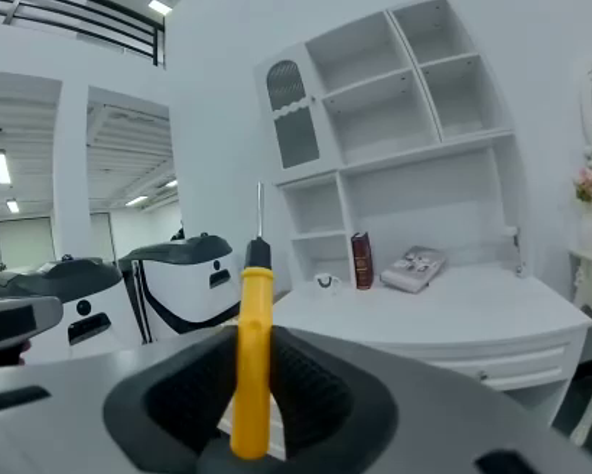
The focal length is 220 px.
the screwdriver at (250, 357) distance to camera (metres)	0.104
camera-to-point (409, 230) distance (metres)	1.020
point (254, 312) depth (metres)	0.112
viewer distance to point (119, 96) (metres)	1.237
